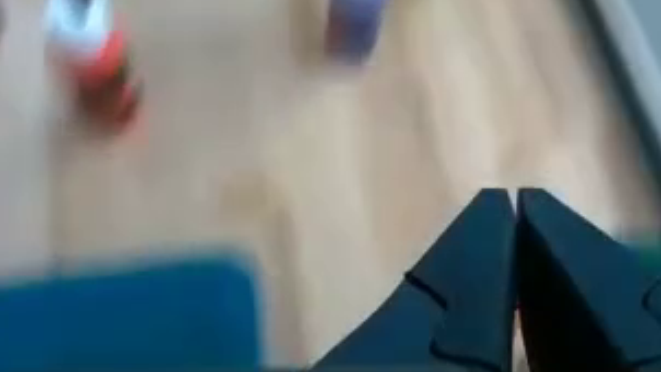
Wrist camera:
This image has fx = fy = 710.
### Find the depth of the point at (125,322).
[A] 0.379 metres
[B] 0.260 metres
A

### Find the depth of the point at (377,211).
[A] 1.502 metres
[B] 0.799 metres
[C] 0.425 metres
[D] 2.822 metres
C

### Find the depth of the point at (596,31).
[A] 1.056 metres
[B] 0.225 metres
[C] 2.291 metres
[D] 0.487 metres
D

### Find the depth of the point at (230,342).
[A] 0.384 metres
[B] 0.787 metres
A

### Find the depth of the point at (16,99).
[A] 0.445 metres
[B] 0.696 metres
A

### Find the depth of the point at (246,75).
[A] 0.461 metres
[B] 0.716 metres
A

